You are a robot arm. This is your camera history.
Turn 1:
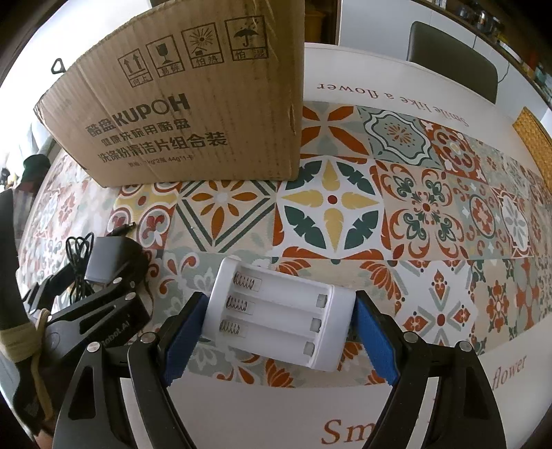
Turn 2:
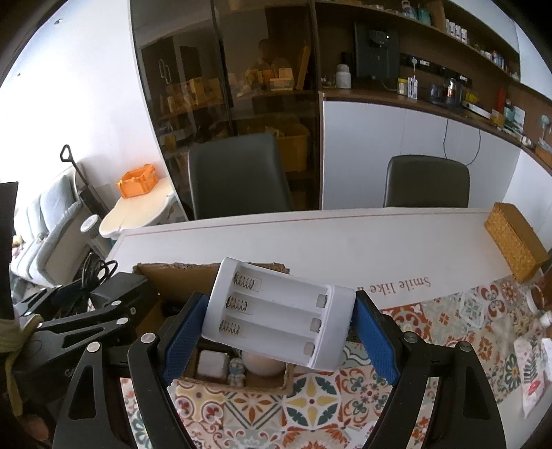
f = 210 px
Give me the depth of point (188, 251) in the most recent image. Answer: 0.500 m
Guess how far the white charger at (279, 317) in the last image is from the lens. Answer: 0.104 m
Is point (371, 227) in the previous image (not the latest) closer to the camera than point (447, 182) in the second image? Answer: yes
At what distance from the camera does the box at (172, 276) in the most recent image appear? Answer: 0.279 m
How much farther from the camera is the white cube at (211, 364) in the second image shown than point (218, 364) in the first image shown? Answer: 0.159 m
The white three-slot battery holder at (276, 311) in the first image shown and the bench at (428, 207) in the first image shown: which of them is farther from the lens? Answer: the bench
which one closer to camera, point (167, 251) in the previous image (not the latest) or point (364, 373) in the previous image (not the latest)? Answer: point (364, 373) in the previous image (not the latest)
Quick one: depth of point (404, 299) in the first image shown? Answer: 0.133 m
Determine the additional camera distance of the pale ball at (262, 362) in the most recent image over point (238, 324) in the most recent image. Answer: 0.164 m
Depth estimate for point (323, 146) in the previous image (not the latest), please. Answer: 0.190 m
